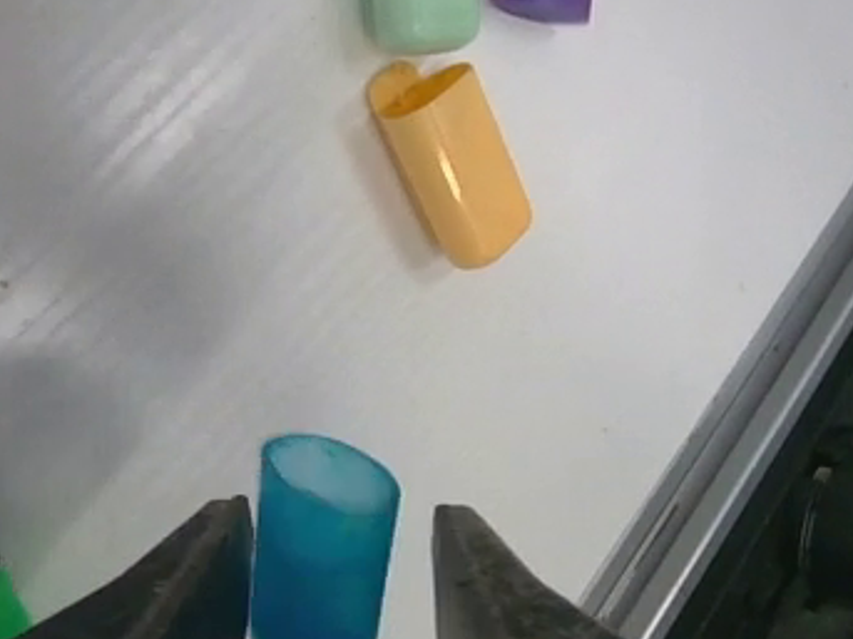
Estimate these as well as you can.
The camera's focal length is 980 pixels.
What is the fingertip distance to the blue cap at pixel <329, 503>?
0.006 metres
